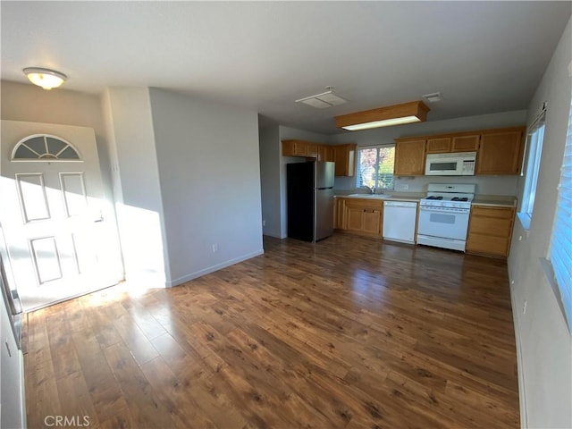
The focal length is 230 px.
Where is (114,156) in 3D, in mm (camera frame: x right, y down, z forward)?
(-2099, -707, 2865)

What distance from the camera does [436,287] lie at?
295 centimetres

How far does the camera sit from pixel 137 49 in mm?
1826

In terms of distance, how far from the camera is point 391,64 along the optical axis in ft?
7.00

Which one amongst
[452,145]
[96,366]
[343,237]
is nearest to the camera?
[96,366]

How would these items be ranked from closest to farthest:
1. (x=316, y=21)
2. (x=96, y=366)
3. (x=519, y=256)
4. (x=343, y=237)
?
(x=316, y=21) → (x=96, y=366) → (x=519, y=256) → (x=343, y=237)

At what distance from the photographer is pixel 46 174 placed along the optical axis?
2576 millimetres

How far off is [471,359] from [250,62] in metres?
3.04

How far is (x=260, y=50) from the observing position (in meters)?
1.85

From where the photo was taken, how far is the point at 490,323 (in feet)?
7.34

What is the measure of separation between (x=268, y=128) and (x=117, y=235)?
3396 millimetres

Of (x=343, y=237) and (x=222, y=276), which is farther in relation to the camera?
(x=343, y=237)

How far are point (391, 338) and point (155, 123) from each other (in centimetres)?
334

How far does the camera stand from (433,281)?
3.12 m

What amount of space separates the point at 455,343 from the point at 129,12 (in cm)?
338

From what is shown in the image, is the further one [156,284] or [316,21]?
[156,284]

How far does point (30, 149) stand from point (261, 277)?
9.69ft

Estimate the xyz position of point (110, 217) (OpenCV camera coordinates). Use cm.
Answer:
(-231, 4, 308)

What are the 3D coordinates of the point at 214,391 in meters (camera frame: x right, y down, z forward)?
(-0.48, 1.21, 1.59)

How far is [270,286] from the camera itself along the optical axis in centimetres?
305

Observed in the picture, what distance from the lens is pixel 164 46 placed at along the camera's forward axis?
1.79 m

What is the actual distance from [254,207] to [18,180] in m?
2.76

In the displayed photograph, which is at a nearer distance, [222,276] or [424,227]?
[222,276]
